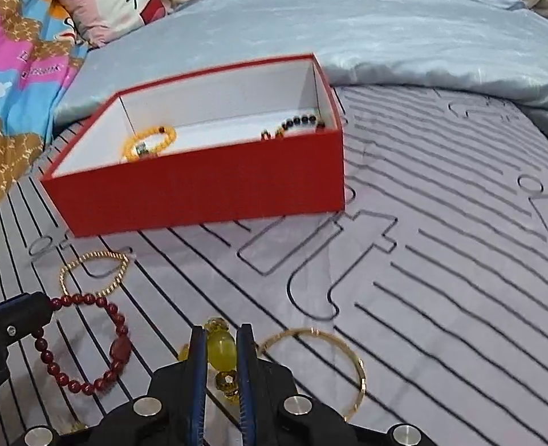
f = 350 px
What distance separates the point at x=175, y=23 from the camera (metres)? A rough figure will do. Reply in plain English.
The distance between the lens and the point at x=175, y=23 is 0.81 m.
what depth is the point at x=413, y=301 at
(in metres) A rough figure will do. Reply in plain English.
The camera sees the point at x=413, y=301 at a depth of 0.19 m.
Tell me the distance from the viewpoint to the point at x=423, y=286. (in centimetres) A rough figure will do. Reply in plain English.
The estimated depth of the point at x=423, y=286 from the camera is 20 cm.
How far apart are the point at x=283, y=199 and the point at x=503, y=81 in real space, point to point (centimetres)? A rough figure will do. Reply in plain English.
The estimated distance from the point at x=503, y=81 to the point at x=283, y=199 is 36 cm.
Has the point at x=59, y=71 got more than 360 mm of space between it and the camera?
yep
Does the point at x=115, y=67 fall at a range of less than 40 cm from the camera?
nope
